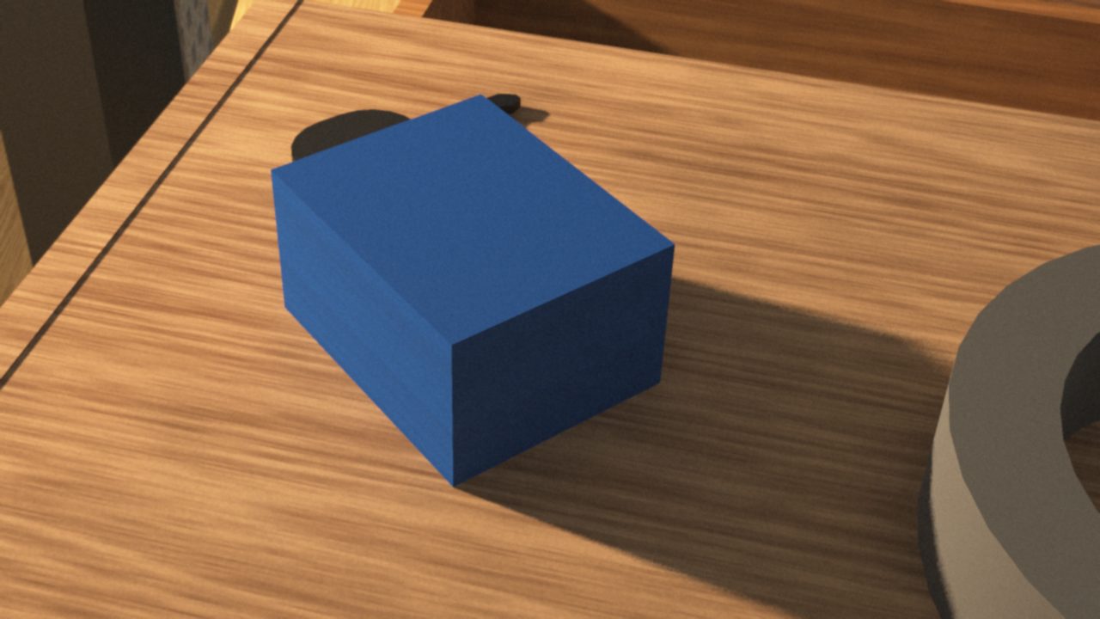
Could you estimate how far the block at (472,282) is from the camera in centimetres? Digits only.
23
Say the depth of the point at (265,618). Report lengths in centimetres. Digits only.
22
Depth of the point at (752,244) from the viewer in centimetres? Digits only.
29
